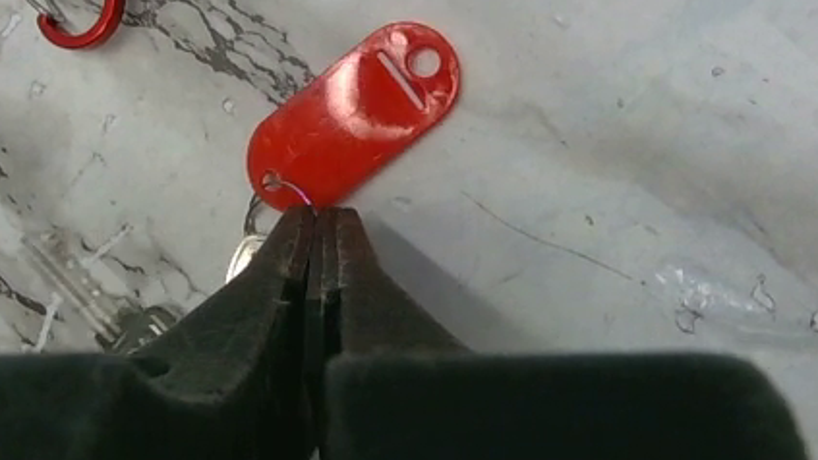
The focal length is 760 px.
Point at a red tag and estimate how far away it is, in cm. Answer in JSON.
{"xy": [356, 118], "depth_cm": 15.3}
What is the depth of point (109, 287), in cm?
16.8
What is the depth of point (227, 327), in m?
0.09
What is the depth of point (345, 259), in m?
0.11
